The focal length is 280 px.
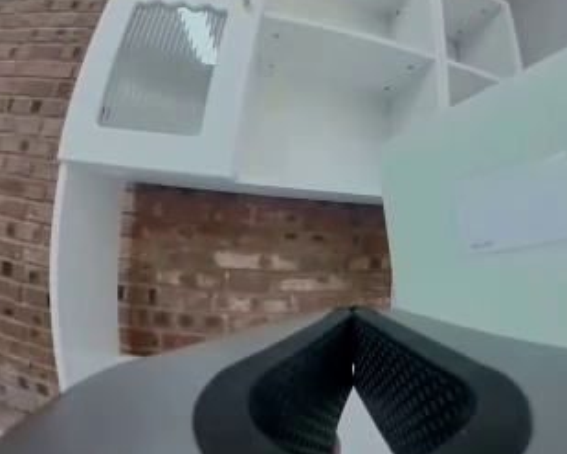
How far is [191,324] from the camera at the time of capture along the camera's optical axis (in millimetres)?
774

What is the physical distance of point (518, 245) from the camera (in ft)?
0.44

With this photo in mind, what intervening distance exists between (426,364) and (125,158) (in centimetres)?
47.8

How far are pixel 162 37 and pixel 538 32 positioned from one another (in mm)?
1349

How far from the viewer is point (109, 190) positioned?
0.59 meters

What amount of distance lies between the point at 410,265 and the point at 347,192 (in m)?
0.28

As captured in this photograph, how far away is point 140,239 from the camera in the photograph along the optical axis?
0.75 metres

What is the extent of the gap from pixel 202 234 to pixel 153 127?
0.37 meters

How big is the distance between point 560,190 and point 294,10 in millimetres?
846

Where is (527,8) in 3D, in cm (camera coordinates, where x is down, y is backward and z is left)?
(-93.6, -66.2, -102.0)

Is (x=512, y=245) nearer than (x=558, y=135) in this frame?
No

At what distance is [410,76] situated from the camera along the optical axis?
57.0 cm

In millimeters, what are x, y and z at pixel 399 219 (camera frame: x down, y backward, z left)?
(-4, -228, -99)

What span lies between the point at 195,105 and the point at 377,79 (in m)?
0.46

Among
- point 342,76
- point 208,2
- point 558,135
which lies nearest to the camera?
point 558,135

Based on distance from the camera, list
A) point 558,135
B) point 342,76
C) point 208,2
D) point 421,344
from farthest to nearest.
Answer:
point 342,76 → point 208,2 → point 558,135 → point 421,344

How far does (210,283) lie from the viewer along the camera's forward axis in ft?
2.53

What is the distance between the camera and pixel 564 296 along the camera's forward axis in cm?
11.0

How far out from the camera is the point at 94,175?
0.52 meters

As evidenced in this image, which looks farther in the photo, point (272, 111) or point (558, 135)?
point (272, 111)

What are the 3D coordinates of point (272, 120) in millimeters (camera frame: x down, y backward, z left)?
(-274, -696, 36)

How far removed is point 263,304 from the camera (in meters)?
0.79

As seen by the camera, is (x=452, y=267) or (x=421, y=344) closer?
(x=421, y=344)
